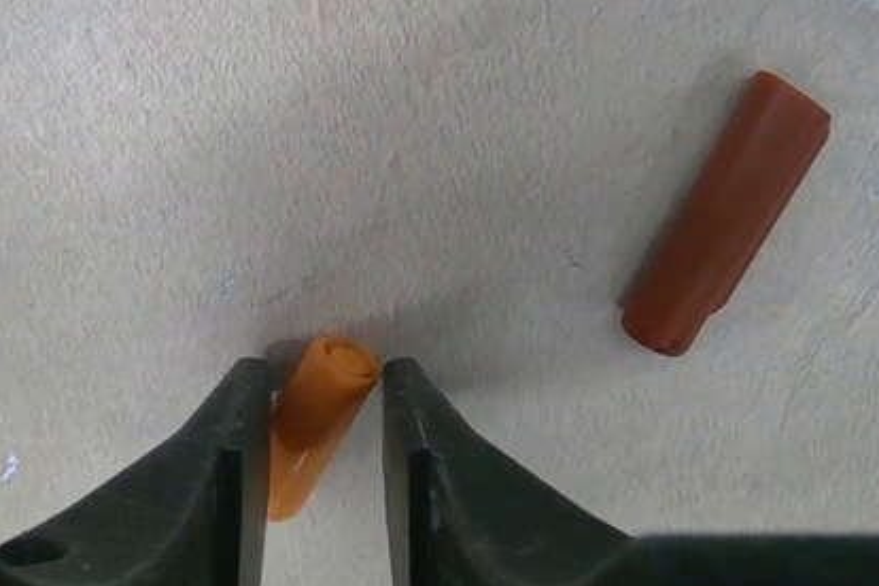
1. Once the picture is given a quarter turn to the left, is the orange cap seen at x=300, y=451 positioned lower or higher than the dark red-brown cap seen at x=725, y=213?
lower
2. After trading the spots of the dark red-brown cap seen at x=725, y=213 and the orange cap seen at x=300, y=451, which way would the orange cap seen at x=300, y=451 have moved in the picture, left or right?
right
3. Cutting away the image from the bottom up, is the dark red-brown cap seen at x=725, y=213 gone before the orange cap seen at x=300, y=451?
no
